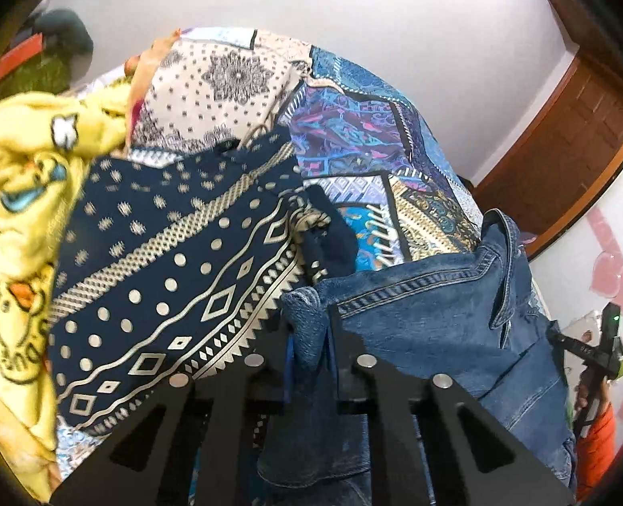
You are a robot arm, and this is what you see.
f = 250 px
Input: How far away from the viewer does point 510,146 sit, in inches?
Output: Looks like 56.4 inches.
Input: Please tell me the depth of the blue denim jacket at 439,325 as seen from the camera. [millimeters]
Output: That's 142 millimeters.
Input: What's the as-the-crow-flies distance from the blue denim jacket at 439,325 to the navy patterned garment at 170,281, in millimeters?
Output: My estimate is 173 millimeters.
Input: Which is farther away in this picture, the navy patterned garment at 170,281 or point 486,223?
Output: Point 486,223 lies farther out.
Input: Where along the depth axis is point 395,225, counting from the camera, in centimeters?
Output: Roughly 18.0 centimeters.
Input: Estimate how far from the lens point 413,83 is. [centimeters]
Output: Estimated at 109.2 centimeters.
